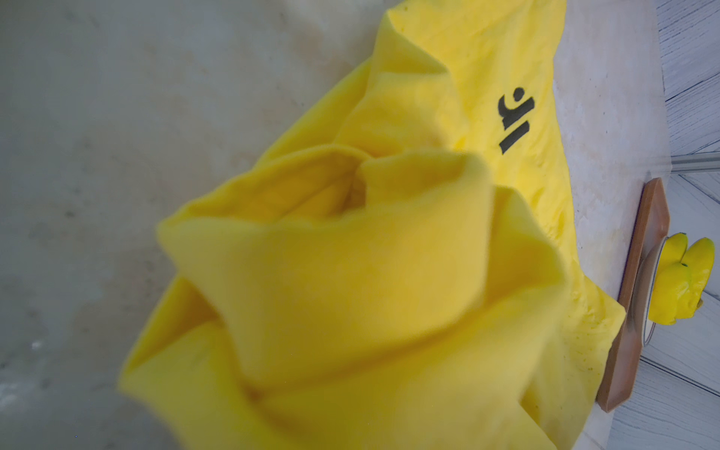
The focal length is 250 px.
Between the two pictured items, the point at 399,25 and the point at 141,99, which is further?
the point at 399,25

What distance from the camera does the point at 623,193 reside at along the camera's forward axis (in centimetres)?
36.8

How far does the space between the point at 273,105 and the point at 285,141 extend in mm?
11

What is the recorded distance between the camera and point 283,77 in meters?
0.08

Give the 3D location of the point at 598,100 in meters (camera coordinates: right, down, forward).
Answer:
(0.240, -0.124, 0.256)

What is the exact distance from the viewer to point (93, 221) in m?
0.06

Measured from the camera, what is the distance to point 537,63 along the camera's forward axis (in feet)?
0.47

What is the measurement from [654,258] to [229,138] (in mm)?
647

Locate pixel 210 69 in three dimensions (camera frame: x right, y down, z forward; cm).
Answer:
(-4.2, -4.1, 6.9)

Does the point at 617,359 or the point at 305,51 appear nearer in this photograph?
the point at 305,51

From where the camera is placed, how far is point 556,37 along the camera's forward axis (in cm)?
15.1

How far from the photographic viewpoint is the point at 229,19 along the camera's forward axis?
7.0 centimetres

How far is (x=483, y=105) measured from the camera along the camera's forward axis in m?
0.12

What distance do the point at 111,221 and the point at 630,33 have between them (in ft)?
1.59

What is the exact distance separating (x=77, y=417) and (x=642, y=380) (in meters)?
0.89

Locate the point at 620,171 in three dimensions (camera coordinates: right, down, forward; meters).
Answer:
(0.353, -0.075, 0.344)

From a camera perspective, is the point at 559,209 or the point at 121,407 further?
the point at 559,209

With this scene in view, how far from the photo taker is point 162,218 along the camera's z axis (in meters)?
0.07

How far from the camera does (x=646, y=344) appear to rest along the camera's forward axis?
0.56 metres

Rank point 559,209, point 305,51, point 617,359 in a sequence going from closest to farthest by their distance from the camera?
point 305,51, point 559,209, point 617,359

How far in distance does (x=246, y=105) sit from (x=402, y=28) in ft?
0.21

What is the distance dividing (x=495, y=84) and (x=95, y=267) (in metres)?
0.16

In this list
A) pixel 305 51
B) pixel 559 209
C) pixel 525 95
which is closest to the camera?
pixel 305 51
